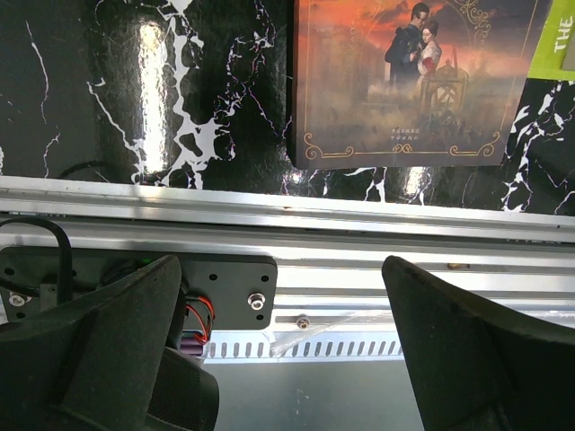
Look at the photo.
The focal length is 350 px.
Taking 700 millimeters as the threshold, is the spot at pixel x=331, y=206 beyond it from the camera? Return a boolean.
false
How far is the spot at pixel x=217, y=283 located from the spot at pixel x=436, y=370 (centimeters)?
Approximately 20.3 centimeters.
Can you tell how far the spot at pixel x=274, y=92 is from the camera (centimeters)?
Estimated at 22.5 centimeters.
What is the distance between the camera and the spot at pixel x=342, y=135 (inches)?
Depth: 8.8 inches.
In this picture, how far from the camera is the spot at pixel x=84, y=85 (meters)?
Roughly 0.206 meters from the viewpoint.
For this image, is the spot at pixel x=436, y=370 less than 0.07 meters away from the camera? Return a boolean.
false
